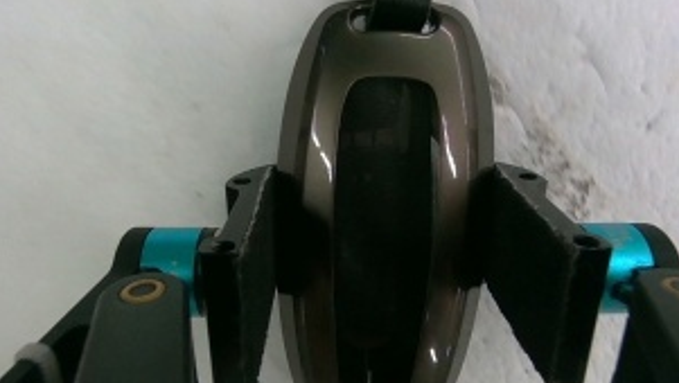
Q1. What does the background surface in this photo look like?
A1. It is a whitish, uneven surface with some darker marks on the right.

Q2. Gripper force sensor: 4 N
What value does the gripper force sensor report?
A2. 4 N

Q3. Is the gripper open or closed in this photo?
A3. The gripper is closed on an object, which keeps its jaws apart.

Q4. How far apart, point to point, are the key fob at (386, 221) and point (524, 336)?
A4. Around 1.2 in, point to point.

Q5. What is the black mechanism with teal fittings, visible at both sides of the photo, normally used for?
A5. It is normally used for grasping and holding objects.

